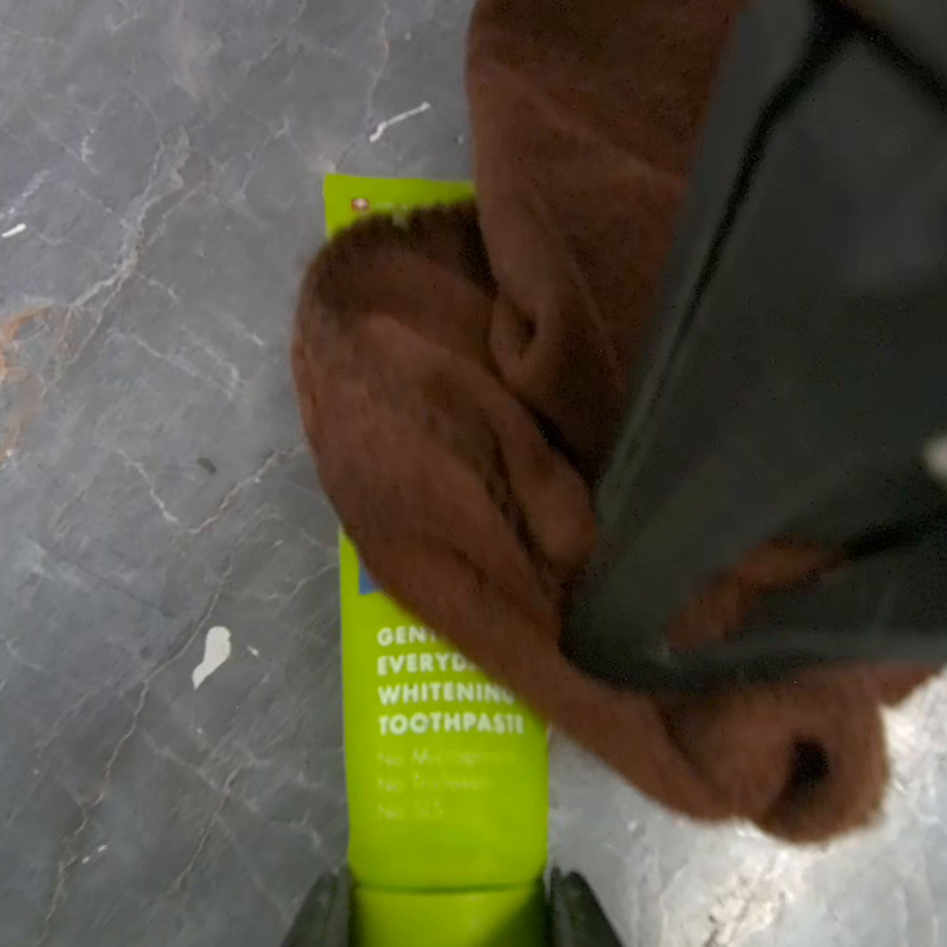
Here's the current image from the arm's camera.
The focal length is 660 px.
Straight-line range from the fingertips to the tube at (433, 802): 0.018 m.
